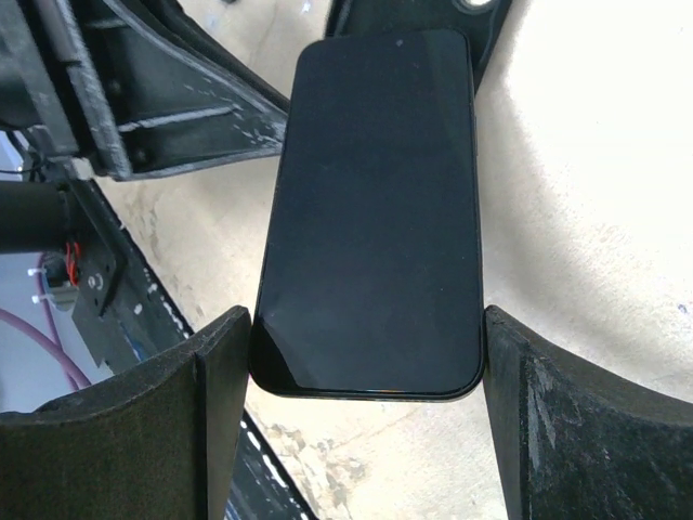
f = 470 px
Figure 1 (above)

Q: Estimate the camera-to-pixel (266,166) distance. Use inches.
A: 11
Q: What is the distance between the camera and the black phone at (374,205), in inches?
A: 6
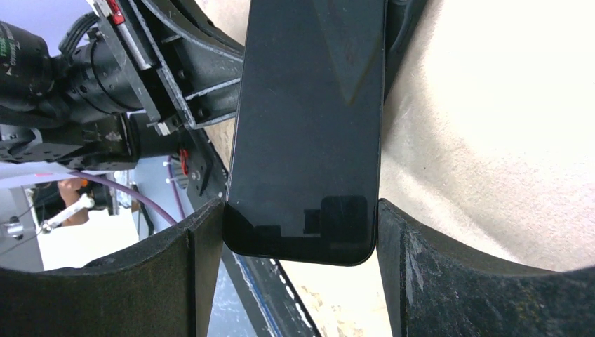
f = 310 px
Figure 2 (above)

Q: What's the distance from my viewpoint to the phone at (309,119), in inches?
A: 6
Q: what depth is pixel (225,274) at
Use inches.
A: 16
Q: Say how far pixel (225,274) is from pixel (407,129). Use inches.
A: 13
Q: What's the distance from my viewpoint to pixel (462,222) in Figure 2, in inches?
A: 6
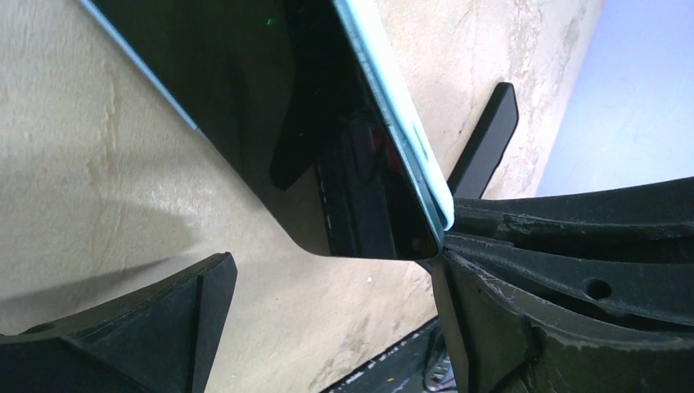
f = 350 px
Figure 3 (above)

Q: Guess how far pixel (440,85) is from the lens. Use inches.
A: 11
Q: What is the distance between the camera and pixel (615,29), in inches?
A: 24
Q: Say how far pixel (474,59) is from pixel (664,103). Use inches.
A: 20
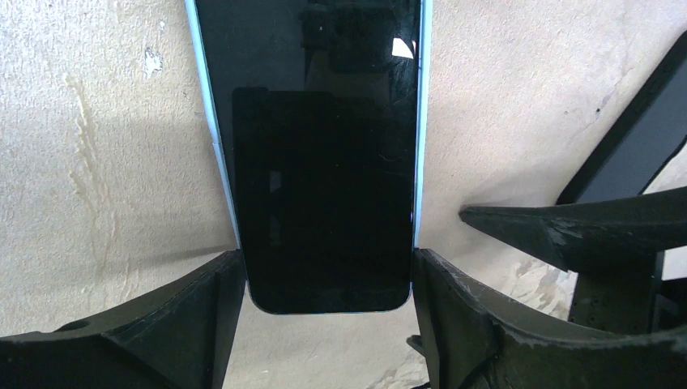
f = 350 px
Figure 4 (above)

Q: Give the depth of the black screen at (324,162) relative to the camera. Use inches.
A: 5
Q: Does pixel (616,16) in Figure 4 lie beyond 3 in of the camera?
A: yes
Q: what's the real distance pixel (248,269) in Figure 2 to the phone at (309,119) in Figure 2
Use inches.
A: 10
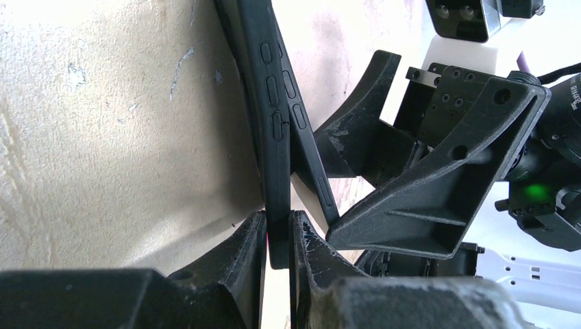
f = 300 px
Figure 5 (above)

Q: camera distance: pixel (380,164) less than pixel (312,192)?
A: no
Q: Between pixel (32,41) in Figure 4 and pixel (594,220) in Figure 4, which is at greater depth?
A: pixel (594,220) in Figure 4
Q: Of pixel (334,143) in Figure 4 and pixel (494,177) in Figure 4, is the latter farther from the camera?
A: yes
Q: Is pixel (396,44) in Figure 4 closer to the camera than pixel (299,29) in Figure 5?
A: yes
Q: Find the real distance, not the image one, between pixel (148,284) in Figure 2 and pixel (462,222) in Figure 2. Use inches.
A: 6
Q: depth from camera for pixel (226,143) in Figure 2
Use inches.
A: 14
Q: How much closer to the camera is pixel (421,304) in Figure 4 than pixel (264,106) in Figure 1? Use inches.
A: 3
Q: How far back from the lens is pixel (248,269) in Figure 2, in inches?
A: 14
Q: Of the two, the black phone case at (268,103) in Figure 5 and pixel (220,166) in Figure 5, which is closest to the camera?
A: black phone case at (268,103) in Figure 5
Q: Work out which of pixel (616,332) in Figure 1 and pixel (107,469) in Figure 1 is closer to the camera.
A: pixel (107,469) in Figure 1
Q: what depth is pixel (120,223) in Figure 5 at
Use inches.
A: 5
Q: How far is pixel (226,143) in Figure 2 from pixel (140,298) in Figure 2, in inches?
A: 12
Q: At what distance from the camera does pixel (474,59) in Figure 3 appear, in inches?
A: 12
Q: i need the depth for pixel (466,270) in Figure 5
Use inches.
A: 17
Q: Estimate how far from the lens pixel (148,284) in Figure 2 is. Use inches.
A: 3
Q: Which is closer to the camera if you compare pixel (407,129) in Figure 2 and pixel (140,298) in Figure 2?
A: pixel (140,298) in Figure 2
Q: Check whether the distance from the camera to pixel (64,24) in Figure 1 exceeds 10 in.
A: no
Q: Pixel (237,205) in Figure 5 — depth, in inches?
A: 7
